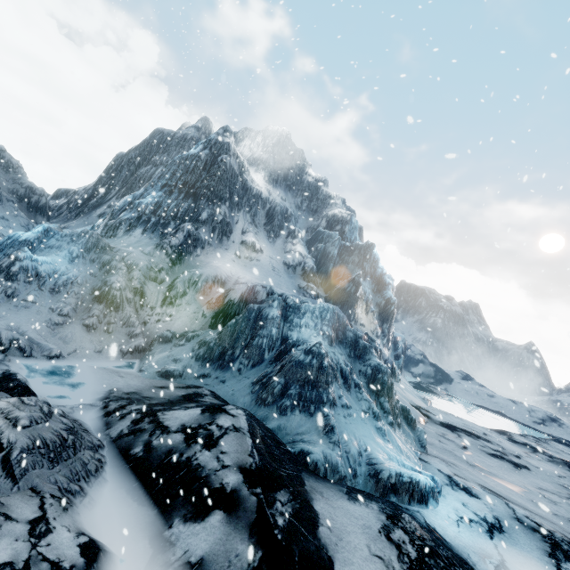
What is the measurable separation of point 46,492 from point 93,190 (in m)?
38.2

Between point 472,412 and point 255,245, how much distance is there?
3498 cm

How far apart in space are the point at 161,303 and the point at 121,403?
7314mm

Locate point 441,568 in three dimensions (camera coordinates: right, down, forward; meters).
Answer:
(3.01, 5.46, 5.49)

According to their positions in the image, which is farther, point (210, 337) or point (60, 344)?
point (210, 337)

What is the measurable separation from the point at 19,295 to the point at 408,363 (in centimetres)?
5947

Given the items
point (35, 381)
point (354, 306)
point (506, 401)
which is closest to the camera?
point (35, 381)

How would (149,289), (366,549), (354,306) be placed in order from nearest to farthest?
(366,549)
(149,289)
(354,306)

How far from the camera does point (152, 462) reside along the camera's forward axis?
6.11m

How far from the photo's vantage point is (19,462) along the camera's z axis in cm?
474

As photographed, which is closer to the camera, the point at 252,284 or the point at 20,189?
the point at 252,284

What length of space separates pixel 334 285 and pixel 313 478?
2350 centimetres

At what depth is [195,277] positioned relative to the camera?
664 inches

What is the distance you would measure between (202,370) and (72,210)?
3150 cm

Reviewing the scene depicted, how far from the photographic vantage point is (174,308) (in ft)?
48.9

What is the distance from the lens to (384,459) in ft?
30.6

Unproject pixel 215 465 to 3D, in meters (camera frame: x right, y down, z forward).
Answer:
(-1.48, 3.82, 6.04)

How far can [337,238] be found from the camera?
1257 inches

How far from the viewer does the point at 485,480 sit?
12461mm

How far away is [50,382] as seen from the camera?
8578mm

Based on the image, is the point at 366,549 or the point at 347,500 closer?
the point at 366,549

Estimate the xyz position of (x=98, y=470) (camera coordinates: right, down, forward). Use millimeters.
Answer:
(-3721, 3703, 5684)

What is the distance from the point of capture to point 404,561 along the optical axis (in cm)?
540
